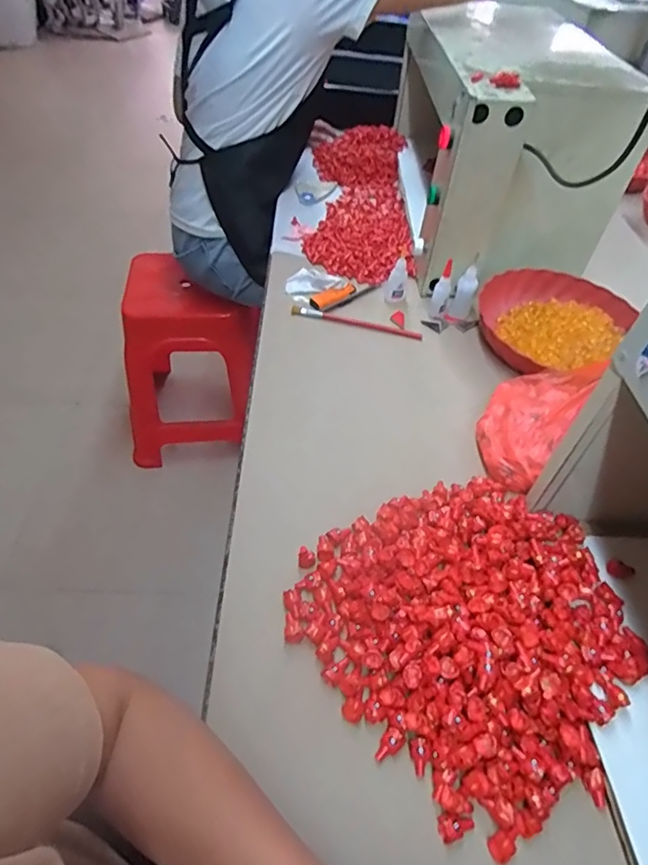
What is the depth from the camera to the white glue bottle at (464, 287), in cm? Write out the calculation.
Opposite edges: (475, 261), (451, 320)
Physical size parallel to the image plane ≈ 9.5 cm
Size in pixels = √((475 - 451)² + (320 - 261)²) = 64 px
Focal length ≈ 510 px
Distance from the camera = focal length × physical size / size in pixels = 510 × 9.5 / 64 = 75.7 cm
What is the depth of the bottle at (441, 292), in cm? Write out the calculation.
Opposite edges: (451, 258), (431, 318)
Physical size parallel to the image plane ≈ 9.4 cm
Size in pixels = √((451 - 431)² + (318 - 258)²) = 63 px
Distance from the camera = focal length × physical size / size in pixels = 510 × 9.4 / 63 = 76.1 cm
